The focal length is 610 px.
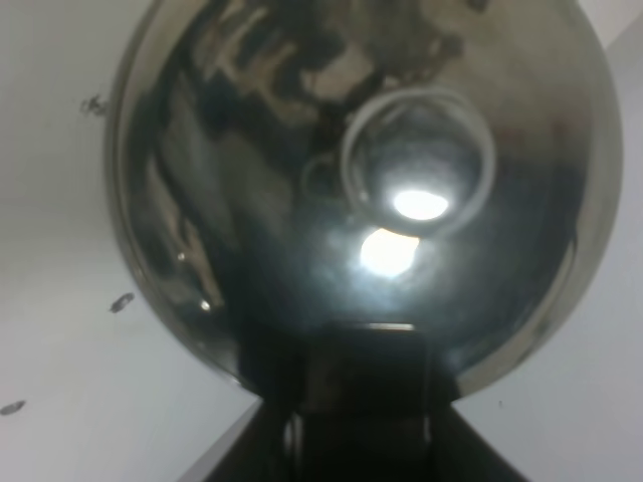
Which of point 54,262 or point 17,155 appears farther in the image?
point 54,262

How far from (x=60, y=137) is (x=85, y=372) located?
0.162m

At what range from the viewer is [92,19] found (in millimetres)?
187

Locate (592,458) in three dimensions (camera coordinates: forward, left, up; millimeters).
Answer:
(454, -197, -159)

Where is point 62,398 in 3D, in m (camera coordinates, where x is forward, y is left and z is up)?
(0.334, 0.141, -0.084)

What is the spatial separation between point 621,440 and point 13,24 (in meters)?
0.463

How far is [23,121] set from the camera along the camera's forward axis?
0.198 meters

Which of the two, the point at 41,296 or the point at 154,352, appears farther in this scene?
the point at 154,352

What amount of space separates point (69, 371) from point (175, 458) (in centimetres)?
21.7

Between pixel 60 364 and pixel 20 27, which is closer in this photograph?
pixel 20 27

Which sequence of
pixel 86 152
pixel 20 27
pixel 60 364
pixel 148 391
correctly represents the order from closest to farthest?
pixel 20 27 < pixel 86 152 < pixel 60 364 < pixel 148 391

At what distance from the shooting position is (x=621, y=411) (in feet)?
1.463

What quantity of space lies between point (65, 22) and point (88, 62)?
0.053 feet

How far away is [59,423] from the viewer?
0.351m

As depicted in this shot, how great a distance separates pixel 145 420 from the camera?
0.416m

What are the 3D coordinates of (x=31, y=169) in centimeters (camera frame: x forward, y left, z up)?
(21.3, 10.1, 2.5)

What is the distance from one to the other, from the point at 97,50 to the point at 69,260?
0.099m

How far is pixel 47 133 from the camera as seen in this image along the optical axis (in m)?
0.207

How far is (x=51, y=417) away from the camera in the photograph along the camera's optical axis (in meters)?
0.341

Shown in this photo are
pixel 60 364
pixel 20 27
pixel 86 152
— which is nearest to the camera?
pixel 20 27

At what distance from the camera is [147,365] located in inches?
14.32

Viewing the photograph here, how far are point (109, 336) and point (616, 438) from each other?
36.4cm

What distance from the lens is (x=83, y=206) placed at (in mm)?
241
